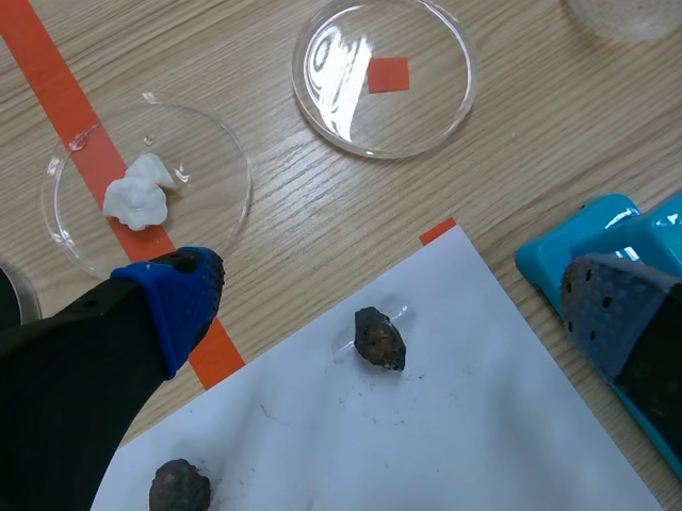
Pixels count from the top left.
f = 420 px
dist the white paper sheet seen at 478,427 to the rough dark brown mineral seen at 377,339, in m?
Approx. 0.060 metres
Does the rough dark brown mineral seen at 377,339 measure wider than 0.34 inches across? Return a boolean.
True
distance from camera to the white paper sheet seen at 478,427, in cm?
Approx. 18.0 centimetres
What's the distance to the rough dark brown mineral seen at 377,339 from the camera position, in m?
Approx. 0.174 metres
